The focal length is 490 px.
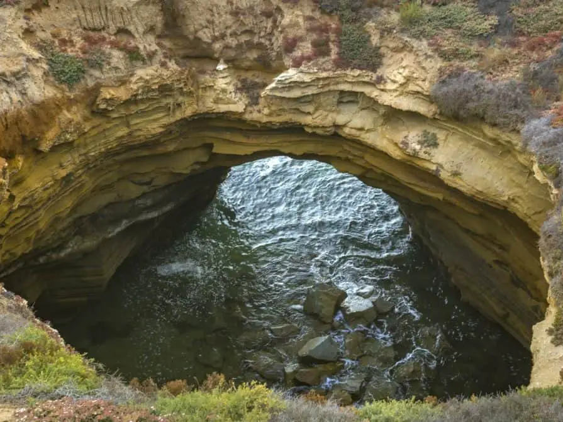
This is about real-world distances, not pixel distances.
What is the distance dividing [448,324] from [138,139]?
1304 cm

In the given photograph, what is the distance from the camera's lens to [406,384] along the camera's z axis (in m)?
16.4

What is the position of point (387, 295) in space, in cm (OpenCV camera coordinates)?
(421, 336, 1958)

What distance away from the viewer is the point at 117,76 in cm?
1507

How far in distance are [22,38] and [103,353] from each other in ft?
34.7

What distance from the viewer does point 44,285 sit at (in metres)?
18.3

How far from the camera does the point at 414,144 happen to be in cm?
1500

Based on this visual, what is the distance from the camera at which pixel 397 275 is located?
20560 millimetres

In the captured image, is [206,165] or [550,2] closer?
[550,2]

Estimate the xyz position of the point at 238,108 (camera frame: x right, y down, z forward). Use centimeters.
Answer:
(-143, -343, 1655)

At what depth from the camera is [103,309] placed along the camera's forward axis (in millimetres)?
19238

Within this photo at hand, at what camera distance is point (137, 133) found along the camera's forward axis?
16112 mm

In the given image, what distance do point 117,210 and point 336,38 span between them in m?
9.97

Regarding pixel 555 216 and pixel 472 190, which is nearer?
pixel 555 216

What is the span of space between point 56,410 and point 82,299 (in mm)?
13148

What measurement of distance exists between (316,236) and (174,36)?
418 inches

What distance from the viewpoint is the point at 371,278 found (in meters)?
20.4

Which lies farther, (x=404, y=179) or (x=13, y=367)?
(x=404, y=179)

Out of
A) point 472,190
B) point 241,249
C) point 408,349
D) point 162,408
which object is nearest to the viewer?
point 162,408

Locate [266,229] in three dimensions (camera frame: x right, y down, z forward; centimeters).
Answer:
(-70, 85, 2306)

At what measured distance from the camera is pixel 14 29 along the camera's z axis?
45.6ft

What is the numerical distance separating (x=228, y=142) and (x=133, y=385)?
964cm

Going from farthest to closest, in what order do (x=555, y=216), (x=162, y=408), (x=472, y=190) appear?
(x=472, y=190) → (x=555, y=216) → (x=162, y=408)
